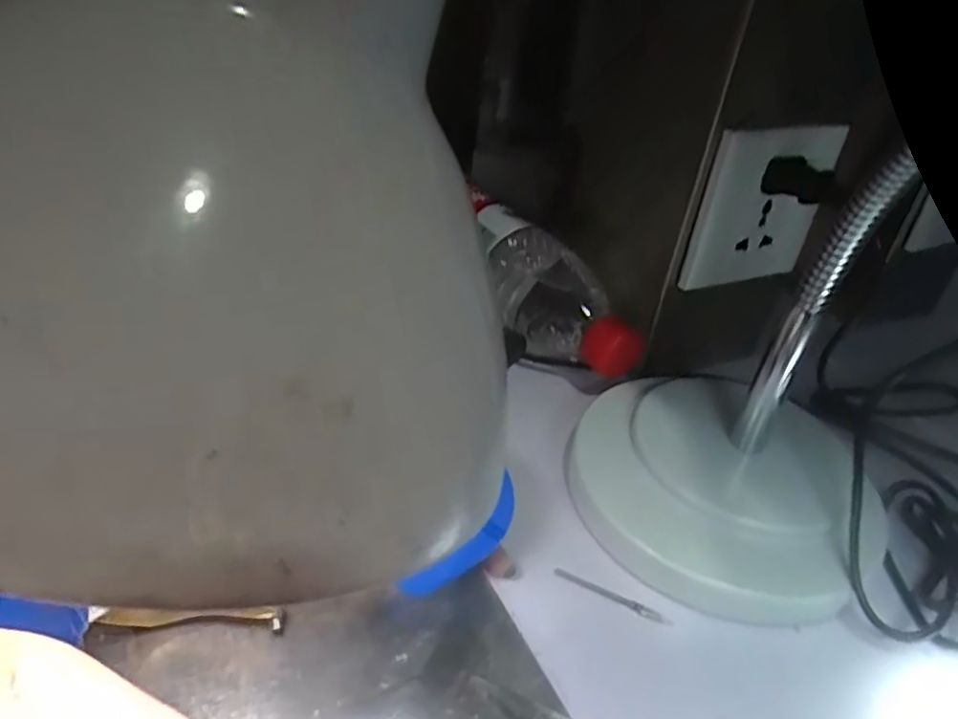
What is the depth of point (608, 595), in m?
0.279
